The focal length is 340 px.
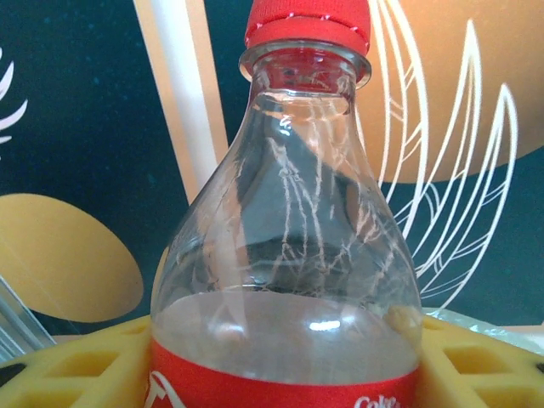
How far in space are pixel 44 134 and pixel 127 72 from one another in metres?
0.088

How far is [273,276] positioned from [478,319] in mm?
389

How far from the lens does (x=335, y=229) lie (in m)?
0.068

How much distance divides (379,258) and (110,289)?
1.146 feet

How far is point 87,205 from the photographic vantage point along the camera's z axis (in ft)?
0.944

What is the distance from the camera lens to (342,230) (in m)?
0.068

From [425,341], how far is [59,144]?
0.278m

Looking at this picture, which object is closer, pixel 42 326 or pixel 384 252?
pixel 384 252

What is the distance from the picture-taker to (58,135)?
0.251 meters

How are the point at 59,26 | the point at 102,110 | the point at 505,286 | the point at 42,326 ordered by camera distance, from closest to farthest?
the point at 59,26 → the point at 102,110 → the point at 505,286 → the point at 42,326

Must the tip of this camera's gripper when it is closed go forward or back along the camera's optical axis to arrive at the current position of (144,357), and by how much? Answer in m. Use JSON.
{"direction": "back", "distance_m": 0.026}

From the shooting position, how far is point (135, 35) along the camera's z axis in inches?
8.24

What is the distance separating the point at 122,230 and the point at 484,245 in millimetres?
325

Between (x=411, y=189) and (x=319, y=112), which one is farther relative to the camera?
(x=411, y=189)

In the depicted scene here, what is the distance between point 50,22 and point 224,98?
11.5 cm

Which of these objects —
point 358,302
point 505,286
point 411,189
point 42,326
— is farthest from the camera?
point 42,326

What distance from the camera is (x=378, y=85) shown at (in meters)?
0.220

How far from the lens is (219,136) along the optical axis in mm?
245

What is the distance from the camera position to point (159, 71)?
220 mm

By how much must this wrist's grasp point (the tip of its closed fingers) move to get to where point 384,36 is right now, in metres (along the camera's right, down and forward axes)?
(0.068, -0.137, 0.109)

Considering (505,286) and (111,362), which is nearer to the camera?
(111,362)

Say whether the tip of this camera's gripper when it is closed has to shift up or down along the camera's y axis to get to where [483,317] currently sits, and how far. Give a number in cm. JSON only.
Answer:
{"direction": "down", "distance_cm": 8.6}

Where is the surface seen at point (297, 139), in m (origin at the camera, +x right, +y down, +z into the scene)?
(0.006, -0.015, 0.075)

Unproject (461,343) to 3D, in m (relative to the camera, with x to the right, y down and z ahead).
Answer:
(0.041, 0.030, 0.072)

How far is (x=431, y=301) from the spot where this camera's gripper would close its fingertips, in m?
0.307

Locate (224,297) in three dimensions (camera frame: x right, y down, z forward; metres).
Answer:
(-0.008, 0.017, 0.062)

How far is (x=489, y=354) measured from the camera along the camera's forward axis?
0.069 meters
